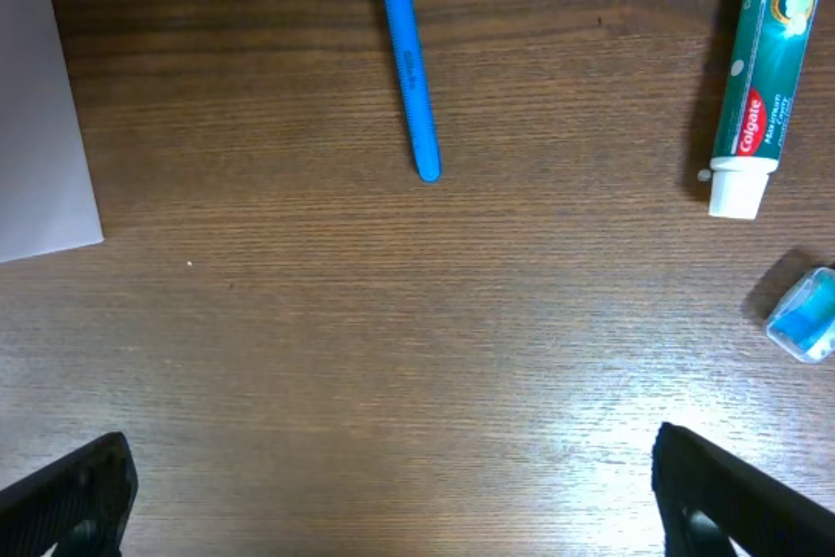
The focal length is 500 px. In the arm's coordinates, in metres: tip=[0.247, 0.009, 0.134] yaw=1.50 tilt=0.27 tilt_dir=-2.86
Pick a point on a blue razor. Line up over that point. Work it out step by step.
Blue razor: pixel (407, 54)
Going straight down, the gripper lands at: (404, 296)
Offset right in the picture ≈ 0.000 m
Offset up in the picture ≈ 0.104 m
Picture right, in the arm's axes = (cos(yaw), sin(yaw)) = (cos(1.50), sin(1.50)) = (0.071, 0.997)
Picture up, in the arm's axes = (-sin(yaw), cos(yaw)) = (-0.997, 0.071)
Move = offset right · picture right + offset up · picture up = 0.000 · (0.071, 0.997) + 0.104 · (-0.997, 0.071) = (-0.104, 0.007) m
Target = tip + move = (0.247, 0.009) + (-0.104, 0.007) = (0.143, 0.016) m
Length of the move = √((-0.104)² + 0.007²) = 0.104 m
Already lined up (within 0.02 m)? 0.104 ≥ 0.02, so no
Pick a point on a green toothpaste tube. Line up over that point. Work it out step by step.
Green toothpaste tube: pixel (761, 123)
Going straight down, the gripper lands at: (404, 296)
Offset right in the picture ≈ 0.134 m
Offset up in the picture ≈ 0.077 m
Picture right, in the arm's axes = (cos(yaw), sin(yaw)) = (cos(1.50), sin(1.50)) = (0.071, 0.997)
Picture up, in the arm's axes = (-sin(yaw), cos(yaw)) = (-0.997, 0.071)
Move = offset right · picture right + offset up · picture up = 0.134 · (0.071, 0.997) + 0.077 · (-0.997, 0.071) = (-0.067, 0.139) m
Target = tip + move = (0.247, 0.009) + (-0.067, 0.139) = (0.180, 0.148) m
Length of the move = √((-0.067)² + 0.139²) = 0.154 m
Already lined up (within 0.02 m)? 0.154 ≥ 0.02, so no
